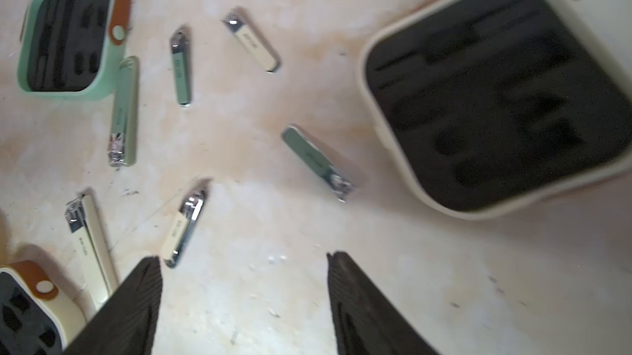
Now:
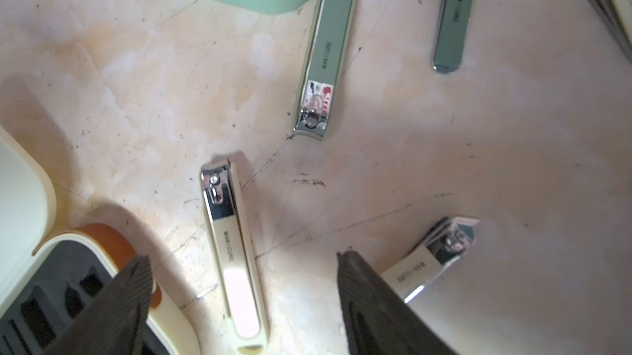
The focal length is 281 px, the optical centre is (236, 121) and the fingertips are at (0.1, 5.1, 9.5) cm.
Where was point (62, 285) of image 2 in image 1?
[0, 306]
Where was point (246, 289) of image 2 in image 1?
[98, 272]
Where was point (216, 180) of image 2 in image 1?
[71, 208]
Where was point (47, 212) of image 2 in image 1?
out of view
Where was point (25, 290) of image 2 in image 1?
out of view
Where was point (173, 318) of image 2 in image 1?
[63, 304]
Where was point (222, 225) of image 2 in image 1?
[77, 234]
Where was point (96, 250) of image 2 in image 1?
[14, 275]
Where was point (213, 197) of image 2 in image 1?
[70, 219]
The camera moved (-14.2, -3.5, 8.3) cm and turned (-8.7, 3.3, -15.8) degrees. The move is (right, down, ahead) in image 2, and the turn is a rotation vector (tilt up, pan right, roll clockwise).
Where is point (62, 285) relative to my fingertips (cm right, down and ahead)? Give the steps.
Match in image 1: (0, 306)
Lens distortion: small
With the camera's turn undone = (0, 306) rotated by (8.7, -3.3, 15.8) degrees = (-47, 189)
Shift in x = -47 - 62 = -109 px
Pixels from centre = -47 - 236 = -283 px
Depth = (focal length × move right - pixels from centre × move ahead) / shift = (281 × (-14.2) - (-283) × 8.3) / (-109) = (-3990.2 - (-2348.9)) / (-109) = -1641.3 / (-109) = 15.1 cm
Right of the camera ≈ -9.4 cm
Down from the camera ≈ 8.3 cm
Offset = (right, down, depth) - fingertips = (-9.4, 8.3, 15.1) - (0.1, 5.1, 9.5) = (-9.5, 3.2, 5.6) cm
Between the fingers? no
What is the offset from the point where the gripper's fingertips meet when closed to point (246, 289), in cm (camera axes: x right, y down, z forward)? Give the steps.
Match in image 1: (98, 272)
Lens distortion: small
With the camera's turn undone = (98, 272) rotated by (8.7, -3.3, 15.8) degrees = (56, 182)
Shift in x = 56 - 246 = -190 px
Pixels from centre = 56 - 236 = -180 px
Depth = (focal length × move right - pixels from centre × move ahead) / shift = (281 × (-14.2) - (-180) × 8.3) / (-190) = (-3990.2 - (-1494)) / (-190) = -2496.2 / (-190) = 13.1 cm
Right of the camera ≈ 0.4 cm
Down from the camera ≈ 7.3 cm
Offset = (right, down, depth) - fingertips = (0.4, 7.3, 13.1) - (0.1, 5.1, 9.5) = (0.3, 2.2, 3.6) cm
Between the fingers? no
